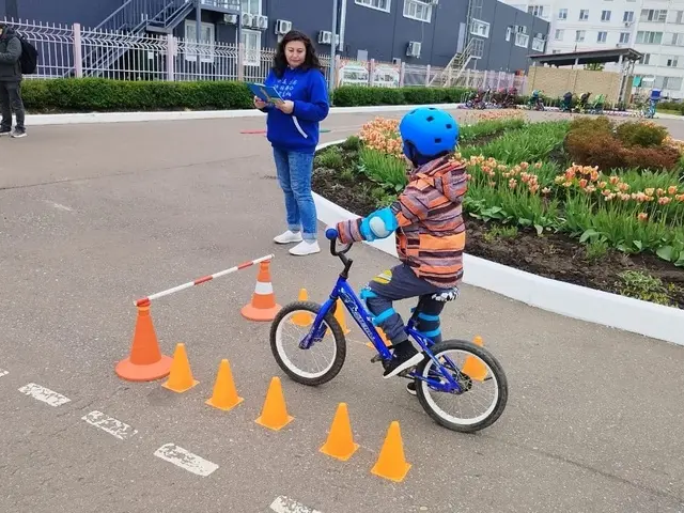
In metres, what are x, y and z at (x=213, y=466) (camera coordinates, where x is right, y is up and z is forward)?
(-0.61, -1.00, 2.92)

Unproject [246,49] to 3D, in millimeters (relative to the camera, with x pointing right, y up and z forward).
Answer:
(-3265, 7095, 21024)

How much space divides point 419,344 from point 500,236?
3113mm

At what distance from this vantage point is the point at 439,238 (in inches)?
127

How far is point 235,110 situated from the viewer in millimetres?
18912

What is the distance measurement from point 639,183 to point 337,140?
7.78 metres

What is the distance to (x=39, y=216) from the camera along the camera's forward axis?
6.70 m

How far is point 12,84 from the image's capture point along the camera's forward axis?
10491mm

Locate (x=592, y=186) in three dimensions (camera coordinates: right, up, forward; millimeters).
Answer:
(2780, 777, 6587)

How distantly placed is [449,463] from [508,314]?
86.4 inches

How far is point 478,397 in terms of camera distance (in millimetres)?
3336

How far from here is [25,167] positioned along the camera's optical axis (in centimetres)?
881

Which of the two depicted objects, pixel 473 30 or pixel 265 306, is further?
pixel 473 30

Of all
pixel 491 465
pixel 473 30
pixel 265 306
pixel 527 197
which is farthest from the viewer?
pixel 473 30

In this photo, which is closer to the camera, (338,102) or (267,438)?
(267,438)

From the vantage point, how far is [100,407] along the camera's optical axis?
335 cm

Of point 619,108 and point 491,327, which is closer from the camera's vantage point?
point 491,327

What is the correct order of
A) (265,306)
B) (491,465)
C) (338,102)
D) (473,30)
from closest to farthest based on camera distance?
(491,465), (265,306), (338,102), (473,30)

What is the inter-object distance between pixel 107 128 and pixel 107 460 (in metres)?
12.0

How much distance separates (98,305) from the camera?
4.66m

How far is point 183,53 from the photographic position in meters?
19.6

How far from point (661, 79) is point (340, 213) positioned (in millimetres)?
71590

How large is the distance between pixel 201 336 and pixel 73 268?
175cm
